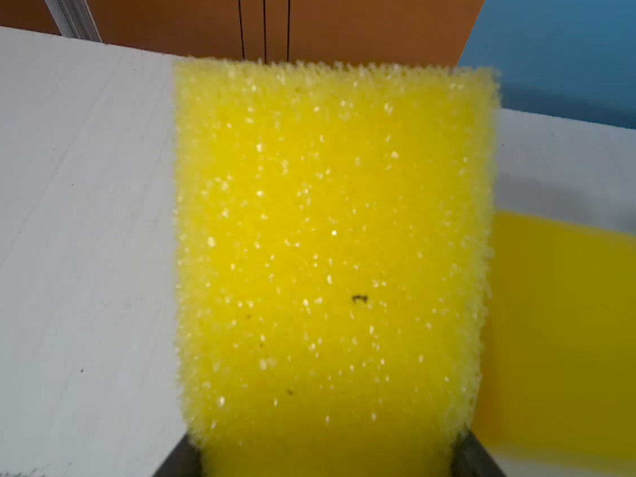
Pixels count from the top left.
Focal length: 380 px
depth from camera for pixel 1,281
Around 15.1cm.

Need to know the nearer one: pixel 529,272 or pixel 147,79.
Pixel 529,272.

Which one is closer to the lens, pixel 146,4 or pixel 257,217, in this image?
Pixel 257,217.

